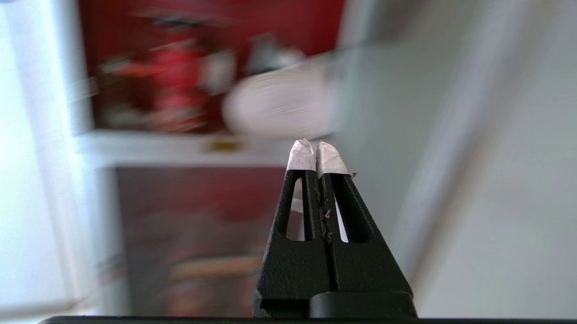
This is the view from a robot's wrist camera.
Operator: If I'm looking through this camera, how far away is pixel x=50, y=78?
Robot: about 77.6cm
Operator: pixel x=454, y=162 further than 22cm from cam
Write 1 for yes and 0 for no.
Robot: 1
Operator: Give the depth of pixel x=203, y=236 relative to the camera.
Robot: about 86.7cm
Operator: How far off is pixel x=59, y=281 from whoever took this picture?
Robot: about 103.9cm
